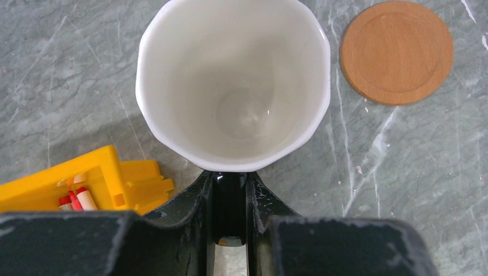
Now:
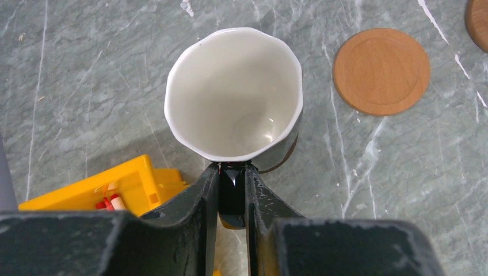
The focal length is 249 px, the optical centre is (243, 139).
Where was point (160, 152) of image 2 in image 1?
[136, 140]
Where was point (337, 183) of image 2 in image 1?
[338, 181]
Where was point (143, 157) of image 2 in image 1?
[108, 149]
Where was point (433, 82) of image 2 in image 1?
[455, 68]
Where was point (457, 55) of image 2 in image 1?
[484, 37]
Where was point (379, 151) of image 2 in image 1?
[388, 146]
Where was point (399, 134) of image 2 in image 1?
[411, 127]
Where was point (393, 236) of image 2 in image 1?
on the gripper
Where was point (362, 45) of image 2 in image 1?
[376, 21]
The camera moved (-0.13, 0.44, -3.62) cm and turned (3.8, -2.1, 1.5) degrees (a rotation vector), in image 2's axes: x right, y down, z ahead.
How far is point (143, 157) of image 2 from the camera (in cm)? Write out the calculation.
Match in image 1: (108, 149)
Lens distortion: small
Corrected for the turn = (108, 149) rotated by (-3.8, 2.1, -1.5) degrees = (119, 169)
Parallax in x = 119 − 143 = -24 px
Pixels from centre = 119 − 243 = -124 px
Depth = (focal length × move right − pixels from centre × move ahead) / parallax = (249 × (-0.13) − (-124) × (-3.62)) / (-24) = (-32.37 − 448.88) / (-24) = -481.25 / (-24) = 20.1 cm
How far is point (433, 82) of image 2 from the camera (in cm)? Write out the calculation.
Match in image 1: (455, 68)
Lens distortion: small
Corrected for the turn = (455, 68) rotated by (-3.8, 2.1, -1.5) degrees = (466, 78)
Parallax in x = 466 − 433 = 33 px
Pixels from centre = 466 − 243 = 223 px
Depth = (focal length × move right − pixels from centre × move ahead) / parallax = (249 × (-0.13) − 223 × (-3.62)) / 33 = (-32.37 − (-807.26)) / 33 = 774.89 / 33 = 23.5 cm
